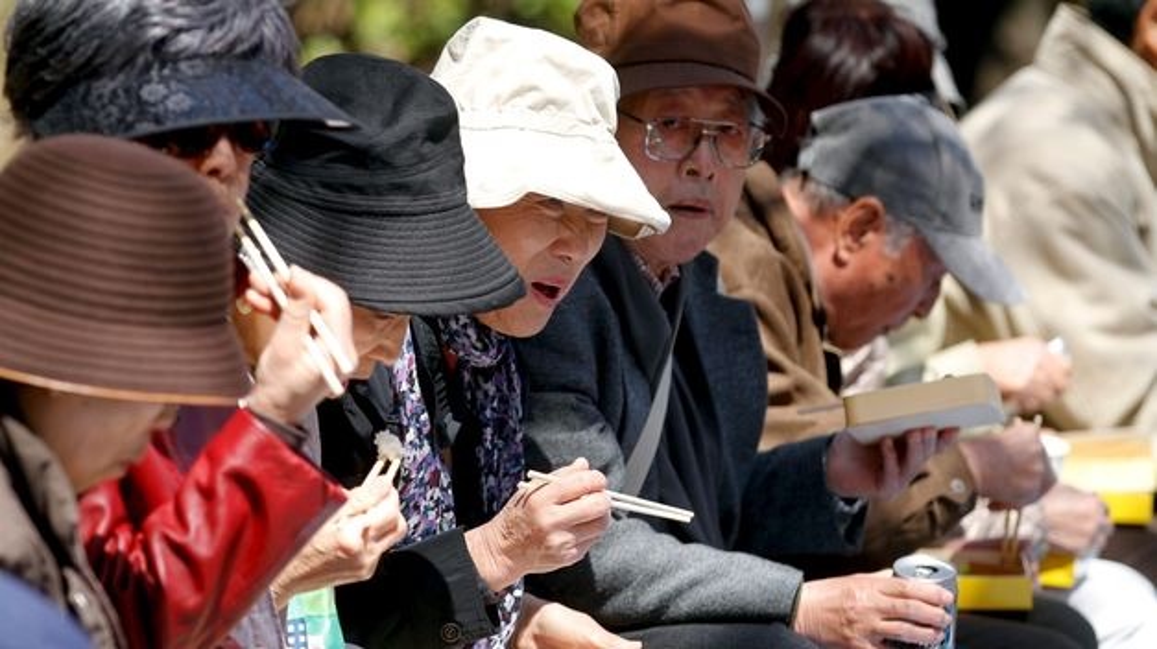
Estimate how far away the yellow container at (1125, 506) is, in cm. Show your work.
Opposite edges: (1100, 498), (1156, 498)
Real size: about 13.9 cm
Size in pixels = 1156 - 1100 = 56 px
Focal length: about 4370 px
Depth = focal length * real size / size in pixels = 4370 * 13.9 / 56 = 1084.7 cm
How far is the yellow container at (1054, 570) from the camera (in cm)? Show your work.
Opposite edges: (1056, 550), (1056, 590)
Real size: about 9.0 cm
Size in pixels = 590 - 550 = 40 px
Depth = focal length * real size / size in pixels = 4370 * 9.0 / 40 = 983.2 cm
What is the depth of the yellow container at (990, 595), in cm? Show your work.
Opposite edges: (957, 592), (1034, 592)
Real size: about 16.0 cm
Size in pixels = 1034 - 957 = 77 px
Depth = focal length * real size / size in pixels = 4370 * 16.0 / 77 = 908.1 cm
